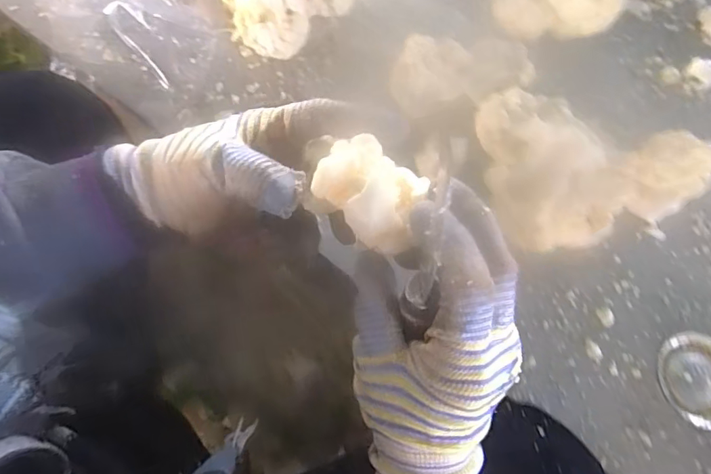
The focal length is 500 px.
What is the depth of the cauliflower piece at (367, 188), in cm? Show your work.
Opposite edges: (305, 152), (413, 236)
True span ≈ 6.5 cm
Span in pixels = √((413 − 305)² + (236 − 152)²) = 137 px
Depth = focal length × true span ÷ span in pixels = 500 × 6.5 ÷ 137 = 23.7 cm
